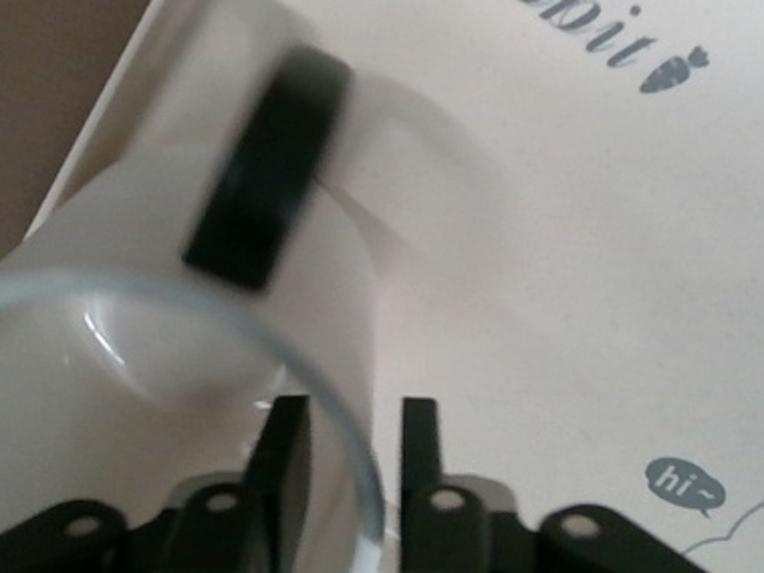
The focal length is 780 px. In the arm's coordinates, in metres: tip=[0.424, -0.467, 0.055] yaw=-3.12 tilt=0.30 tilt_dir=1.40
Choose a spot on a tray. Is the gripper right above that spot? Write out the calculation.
Tray: at (688, 186)
Spot straight below the gripper: (352, 471)
Error right in the image ≈ 0.081 m
Error up in the image ≈ 0.041 m
Image right, in the arm's axes = (cos(yaw), sin(yaw)) = (cos(-3.12), sin(-3.12)) = (-1.000, -0.022)
Image up, in the arm's axes = (-sin(yaw), cos(yaw)) = (0.022, -1.000)
Move = error right · image right + error up · image up = 0.081 · (-1.000, -0.022) + 0.041 · (0.022, -1.000) = (-0.080, -0.043) m
New position = tip + move = (0.424, -0.467) + (-0.080, -0.043) = (0.344, -0.510) m
Distance to move = √((-0.080)² + (-0.043)²) = 0.091 m
Lined up (within 0.02 m)? 0.091 ≥ 0.02, so no
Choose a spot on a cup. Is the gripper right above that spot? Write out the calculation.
Cup: at (109, 370)
Spot straight below the gripper: (352, 471)
Error right in the image ≈ -0.073 m
Error up in the image ≈ -0.010 m (as if seen from straight overhead; perspective puts the point's pixel above the landing spot)
Image right, in the arm's axes = (cos(yaw), sin(yaw)) = (cos(-3.12), sin(-3.12)) = (-1.000, -0.022)
Image up, in the arm's axes = (-sin(yaw), cos(yaw)) = (0.022, -1.000)
Move = error right · image right + error up · image up = -0.073 · (-1.000, -0.022) + (-0.010) · (0.022, -1.000) = (0.073, 0.012) m
New position = tip + move = (0.424, -0.467) + (0.073, 0.012) = (0.497, -0.455) m
Distance to move = √(0.073² + 0.012²) = 0.074 m
Lined up (within 0.02 m)? 0.074 ≥ 0.02, so no
